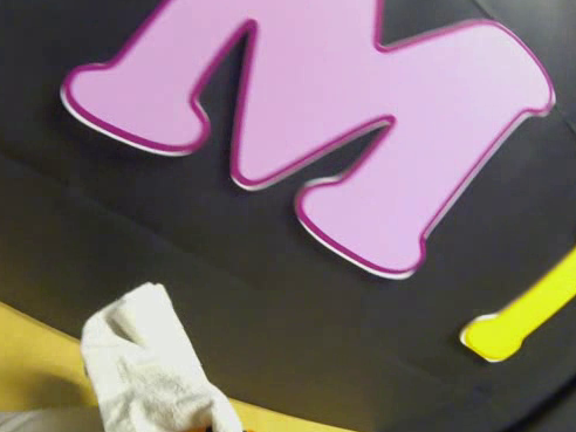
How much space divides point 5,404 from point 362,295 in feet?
1.333

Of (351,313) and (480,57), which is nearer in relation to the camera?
(480,57)

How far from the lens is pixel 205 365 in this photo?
41.8 centimetres

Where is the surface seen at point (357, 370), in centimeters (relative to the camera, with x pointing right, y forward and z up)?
(9.6, 44.0, -22.1)

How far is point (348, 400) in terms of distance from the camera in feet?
1.598

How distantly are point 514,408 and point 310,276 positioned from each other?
0.620 metres

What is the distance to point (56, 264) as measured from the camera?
319 mm

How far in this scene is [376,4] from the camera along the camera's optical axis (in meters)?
0.244

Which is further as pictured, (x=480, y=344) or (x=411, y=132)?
(x=480, y=344)

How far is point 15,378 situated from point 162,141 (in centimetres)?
34.0

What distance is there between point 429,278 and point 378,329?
91 mm

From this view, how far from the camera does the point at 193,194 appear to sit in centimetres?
29.7

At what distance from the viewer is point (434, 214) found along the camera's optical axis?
33.2 cm

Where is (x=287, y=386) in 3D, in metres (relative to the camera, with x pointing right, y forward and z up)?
(0.005, 0.452, -0.257)

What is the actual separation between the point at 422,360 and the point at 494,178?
28.3 centimetres

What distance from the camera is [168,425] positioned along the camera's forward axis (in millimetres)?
119

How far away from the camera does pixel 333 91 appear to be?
0.893 ft

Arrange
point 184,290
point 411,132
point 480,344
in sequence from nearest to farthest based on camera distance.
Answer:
point 411,132 < point 184,290 < point 480,344

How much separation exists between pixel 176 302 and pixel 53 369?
19.7 centimetres

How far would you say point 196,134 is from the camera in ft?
0.886

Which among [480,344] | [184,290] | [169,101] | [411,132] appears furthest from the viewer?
[480,344]

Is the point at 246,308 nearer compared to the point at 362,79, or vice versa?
the point at 362,79

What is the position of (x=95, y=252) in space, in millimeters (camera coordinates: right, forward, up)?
(-178, 314, -34)
